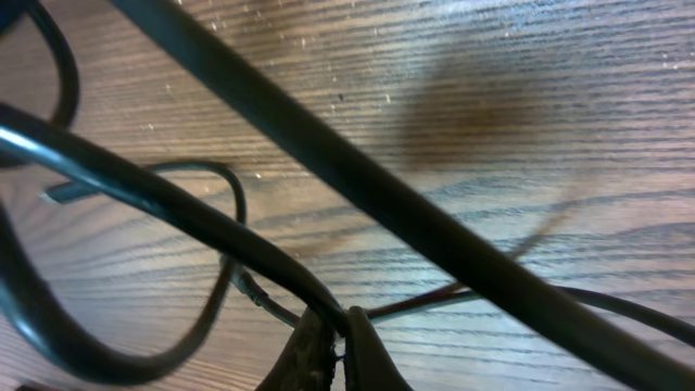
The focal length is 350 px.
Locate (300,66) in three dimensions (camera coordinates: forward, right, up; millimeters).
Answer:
(138, -17, 50)

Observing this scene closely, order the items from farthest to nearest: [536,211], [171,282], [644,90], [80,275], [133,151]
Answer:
[80,275] → [171,282] → [133,151] → [536,211] → [644,90]

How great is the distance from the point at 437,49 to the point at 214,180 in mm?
117

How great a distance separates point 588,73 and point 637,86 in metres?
0.014

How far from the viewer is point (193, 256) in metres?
0.195

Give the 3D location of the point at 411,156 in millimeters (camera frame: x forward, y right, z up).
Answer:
(134, 25, 14)

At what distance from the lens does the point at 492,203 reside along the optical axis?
129 millimetres

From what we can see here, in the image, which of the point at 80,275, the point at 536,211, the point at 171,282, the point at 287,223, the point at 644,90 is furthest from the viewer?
the point at 80,275

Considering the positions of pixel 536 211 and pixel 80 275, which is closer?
pixel 536 211

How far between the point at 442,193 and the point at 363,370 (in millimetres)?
86

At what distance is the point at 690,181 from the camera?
0.348 ft

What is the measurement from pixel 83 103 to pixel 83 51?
2.8cm

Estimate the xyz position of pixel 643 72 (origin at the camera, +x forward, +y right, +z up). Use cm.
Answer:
(10.2, 8.7, 3.5)

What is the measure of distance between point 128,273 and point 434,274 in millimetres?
191

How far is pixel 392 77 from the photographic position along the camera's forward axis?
5.00 inches

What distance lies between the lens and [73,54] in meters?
0.179

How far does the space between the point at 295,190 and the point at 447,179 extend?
0.066m

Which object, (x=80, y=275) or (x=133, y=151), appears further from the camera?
(x=80, y=275)

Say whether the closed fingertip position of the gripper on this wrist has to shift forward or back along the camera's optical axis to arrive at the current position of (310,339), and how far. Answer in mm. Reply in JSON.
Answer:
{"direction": "back", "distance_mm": 23}

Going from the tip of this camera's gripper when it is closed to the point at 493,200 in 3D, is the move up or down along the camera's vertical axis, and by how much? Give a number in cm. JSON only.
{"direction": "up", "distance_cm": 3.3}

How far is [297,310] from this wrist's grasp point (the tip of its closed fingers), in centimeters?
9.2

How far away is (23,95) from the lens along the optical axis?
0.203 metres

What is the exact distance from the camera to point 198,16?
0.146m

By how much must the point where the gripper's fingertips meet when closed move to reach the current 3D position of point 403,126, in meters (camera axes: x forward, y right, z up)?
(0.037, 0.022, 0.060)

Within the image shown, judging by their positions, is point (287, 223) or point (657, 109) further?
point (287, 223)

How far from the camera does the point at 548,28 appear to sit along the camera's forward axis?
106mm

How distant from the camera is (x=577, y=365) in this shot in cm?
13.6
